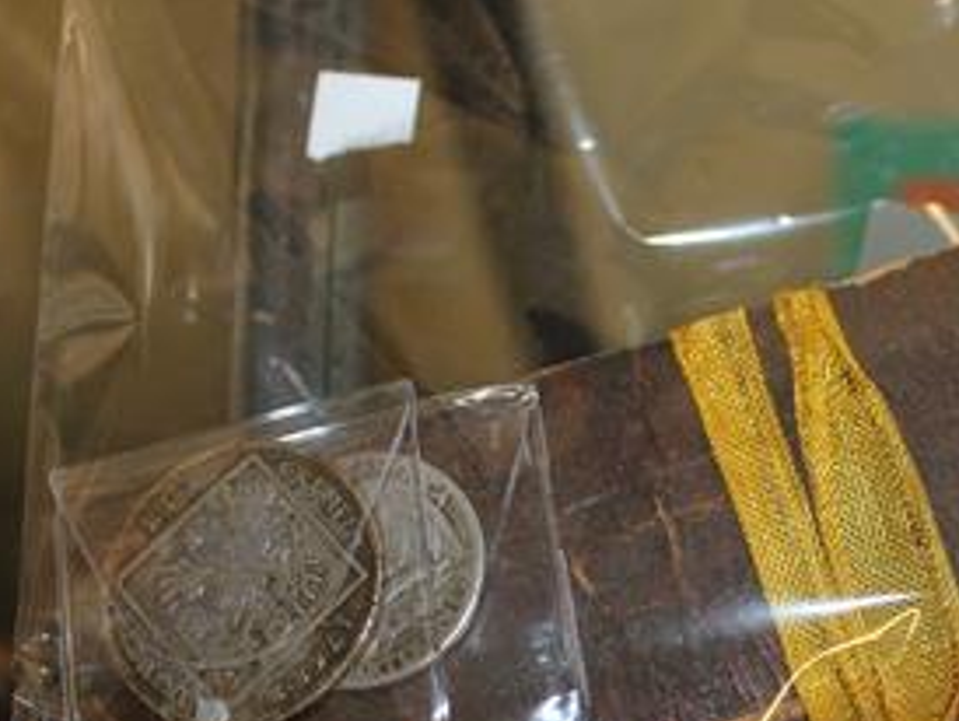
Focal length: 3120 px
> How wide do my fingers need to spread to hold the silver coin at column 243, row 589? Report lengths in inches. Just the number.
1.1
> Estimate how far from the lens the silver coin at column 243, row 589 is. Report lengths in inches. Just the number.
11.8
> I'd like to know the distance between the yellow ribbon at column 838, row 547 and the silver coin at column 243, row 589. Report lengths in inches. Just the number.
2.3
